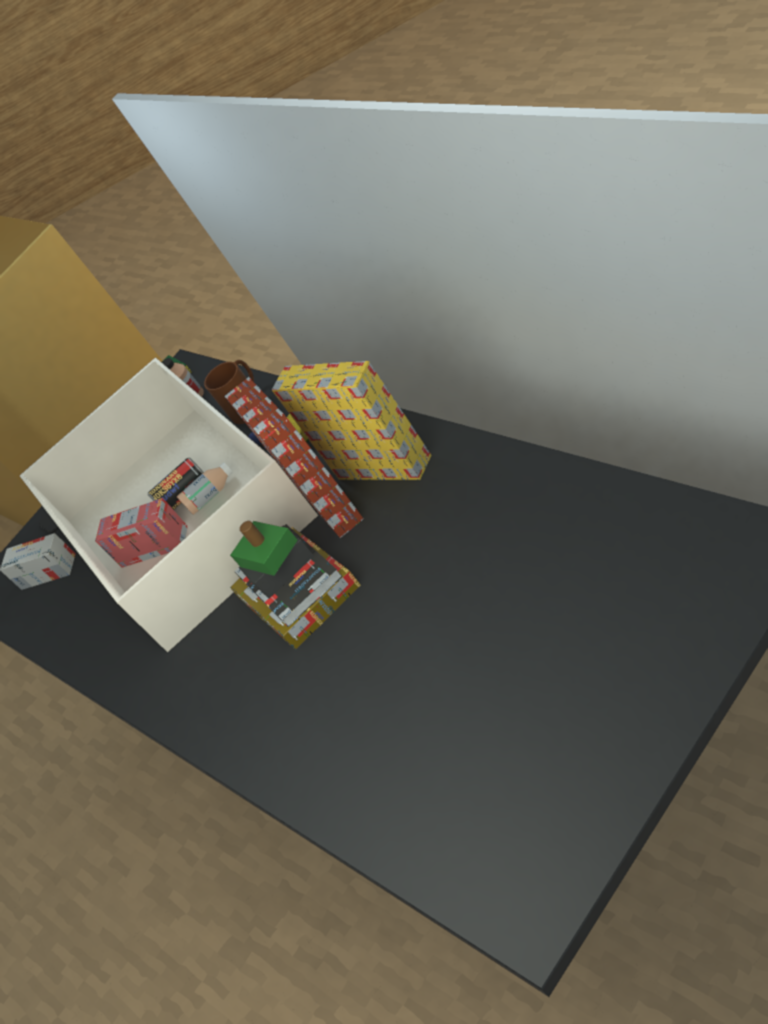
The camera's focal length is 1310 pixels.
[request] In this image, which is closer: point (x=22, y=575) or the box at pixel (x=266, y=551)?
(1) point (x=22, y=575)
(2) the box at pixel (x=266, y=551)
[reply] (2) the box at pixel (x=266, y=551)
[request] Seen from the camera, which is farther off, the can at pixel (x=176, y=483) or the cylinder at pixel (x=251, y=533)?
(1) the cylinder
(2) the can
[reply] (2) the can
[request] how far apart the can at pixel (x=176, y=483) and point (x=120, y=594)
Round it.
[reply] 1 ft
